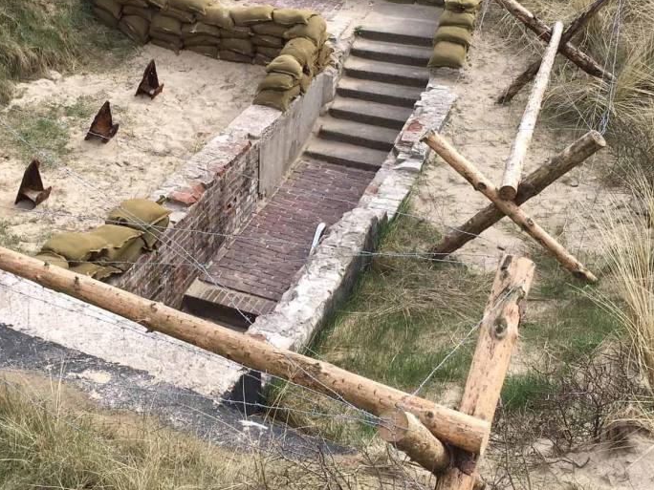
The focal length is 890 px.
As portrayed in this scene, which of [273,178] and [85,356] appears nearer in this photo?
[85,356]

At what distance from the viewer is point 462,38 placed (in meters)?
9.23

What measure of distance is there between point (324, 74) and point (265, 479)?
643 cm

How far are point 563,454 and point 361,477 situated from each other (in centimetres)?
105

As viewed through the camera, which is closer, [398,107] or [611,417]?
[611,417]

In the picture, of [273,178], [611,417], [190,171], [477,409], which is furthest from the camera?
[273,178]

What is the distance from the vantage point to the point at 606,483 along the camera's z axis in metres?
4.04

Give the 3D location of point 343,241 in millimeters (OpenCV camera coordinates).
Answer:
(119, -32, 6611)

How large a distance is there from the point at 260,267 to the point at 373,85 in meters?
2.86

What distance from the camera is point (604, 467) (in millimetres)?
4155

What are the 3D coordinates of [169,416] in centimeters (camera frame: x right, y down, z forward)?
(-74, 81, 423)

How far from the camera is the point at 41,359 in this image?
15.2 feet

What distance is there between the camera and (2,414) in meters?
3.83

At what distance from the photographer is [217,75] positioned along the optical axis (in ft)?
30.4

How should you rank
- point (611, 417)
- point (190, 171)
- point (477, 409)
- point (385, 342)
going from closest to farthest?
1. point (477, 409)
2. point (611, 417)
3. point (385, 342)
4. point (190, 171)

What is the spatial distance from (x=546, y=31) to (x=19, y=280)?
5.01 meters

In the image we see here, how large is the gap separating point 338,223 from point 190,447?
132 inches

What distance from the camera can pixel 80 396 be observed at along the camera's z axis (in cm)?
431

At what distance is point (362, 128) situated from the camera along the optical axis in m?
9.43

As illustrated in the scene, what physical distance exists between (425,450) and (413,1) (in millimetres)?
8244

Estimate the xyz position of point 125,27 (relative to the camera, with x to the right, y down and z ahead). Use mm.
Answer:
(-2168, -2348, 9350)

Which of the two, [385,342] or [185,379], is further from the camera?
[385,342]

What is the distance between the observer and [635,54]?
837 cm
